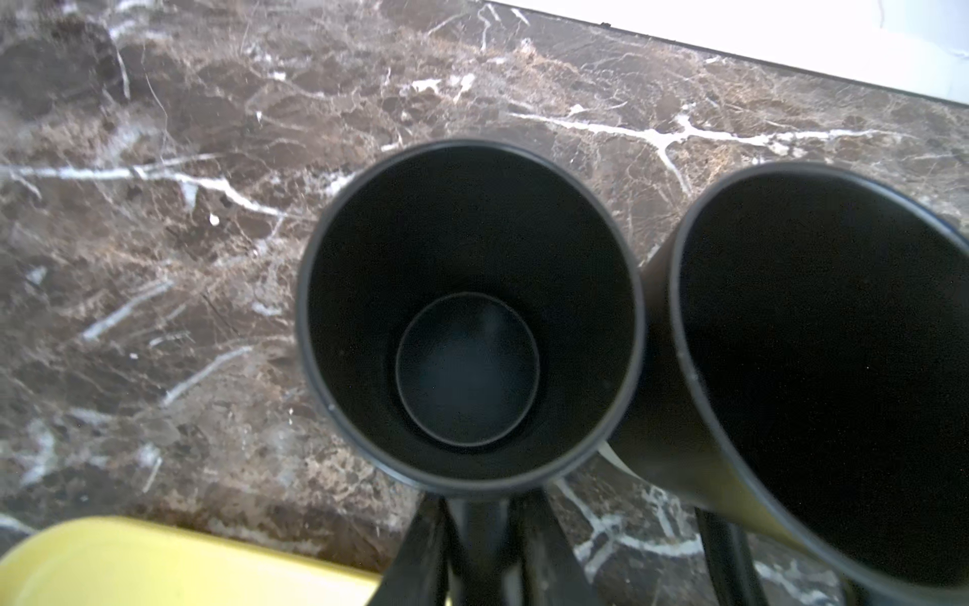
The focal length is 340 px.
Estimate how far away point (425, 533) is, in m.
0.07
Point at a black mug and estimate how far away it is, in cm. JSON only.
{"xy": [795, 419], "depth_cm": 12.3}
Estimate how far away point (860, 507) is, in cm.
8.9
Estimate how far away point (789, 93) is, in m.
0.25
